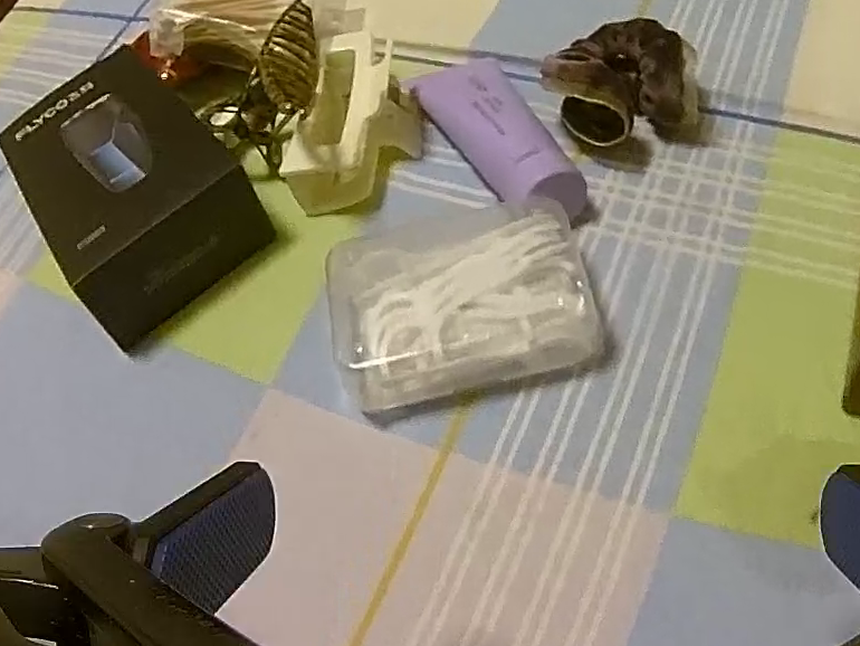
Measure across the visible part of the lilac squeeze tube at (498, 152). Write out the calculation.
Physical span ≈ 3.2 cm
Edges: (474, 171), (540, 119)
Span in the image = √((540 - 474)² + (171 - 119)²) = 84 px
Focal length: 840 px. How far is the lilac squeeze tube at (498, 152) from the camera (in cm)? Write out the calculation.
Distance from the camera = focal length · physical span / span in the image = 840 · 3.2 / 84 = 32.0 cm
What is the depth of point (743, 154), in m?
0.327
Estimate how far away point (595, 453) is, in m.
0.259
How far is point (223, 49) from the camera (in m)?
0.360
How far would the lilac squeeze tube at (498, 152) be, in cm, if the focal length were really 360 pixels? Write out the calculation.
Distance from the camera = focal length · physical span / span in the image = 360 · 3.2 / 84 = 13.7 cm
